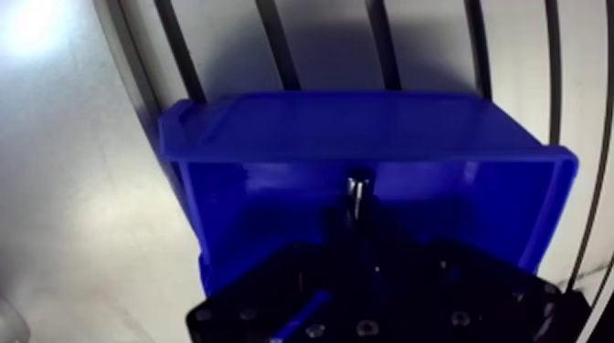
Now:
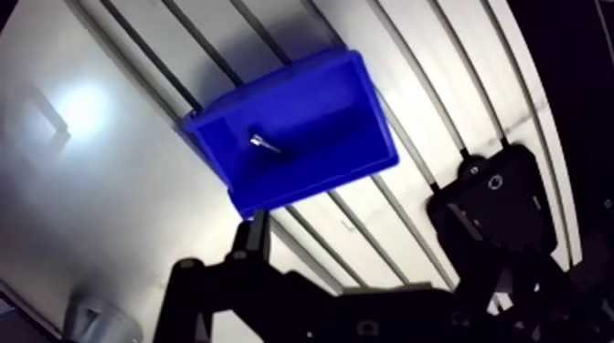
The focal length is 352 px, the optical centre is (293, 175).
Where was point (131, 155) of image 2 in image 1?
[59, 130]
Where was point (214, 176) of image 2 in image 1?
[183, 217]
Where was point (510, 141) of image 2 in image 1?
[574, 287]
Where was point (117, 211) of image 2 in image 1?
[24, 199]
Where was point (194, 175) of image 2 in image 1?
[150, 202]
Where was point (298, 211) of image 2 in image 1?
hidden
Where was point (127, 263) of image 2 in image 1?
[26, 264]
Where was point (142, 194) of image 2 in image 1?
[62, 194]
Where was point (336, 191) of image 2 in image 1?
hidden
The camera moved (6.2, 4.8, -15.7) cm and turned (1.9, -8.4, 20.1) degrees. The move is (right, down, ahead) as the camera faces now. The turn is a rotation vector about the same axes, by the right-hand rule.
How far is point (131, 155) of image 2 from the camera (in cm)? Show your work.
In image 1: (59, 130)
Lens distortion: too large to triangulate
Depth by eye ≈ 36.3 cm
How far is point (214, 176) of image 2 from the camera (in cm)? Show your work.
In image 1: (183, 217)
Lens distortion: small
Without the rotation = (183, 217) rotated by (-1.9, 8.4, -20.1) degrees = (258, 253)
Shift in y = 253 - 176 = 77 px
Pixels from centre = 253 - 175 = 78 px
Depth = (focal length · move down - pixels from centre · move ahead) / shift = (352 · 4.8 - 78 · (-15.7)) / 77 = (1689.6 - (-1224.6)) / 77 = 2914.2 / 77 = 37.8 cm
